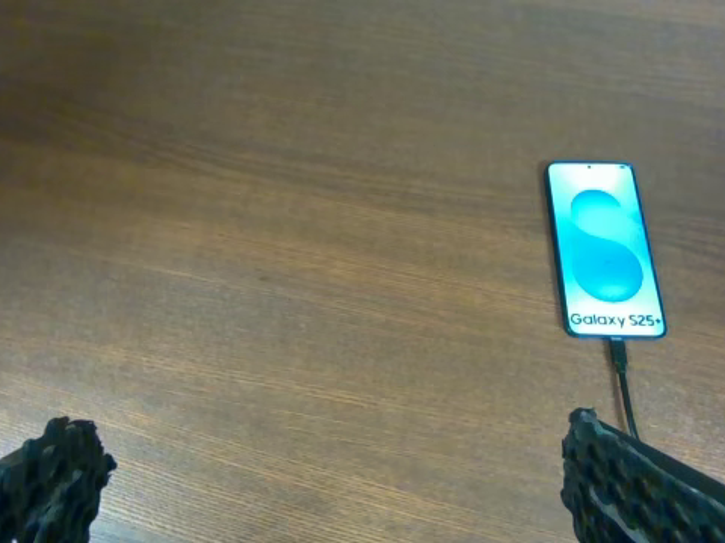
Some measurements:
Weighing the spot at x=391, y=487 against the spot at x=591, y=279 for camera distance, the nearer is the spot at x=391, y=487.
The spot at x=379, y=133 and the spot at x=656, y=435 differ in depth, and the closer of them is the spot at x=656, y=435.
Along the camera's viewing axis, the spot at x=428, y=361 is 0.379 meters out.
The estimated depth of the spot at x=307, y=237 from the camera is 0.416 meters.
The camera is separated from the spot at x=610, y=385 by 0.376 meters.
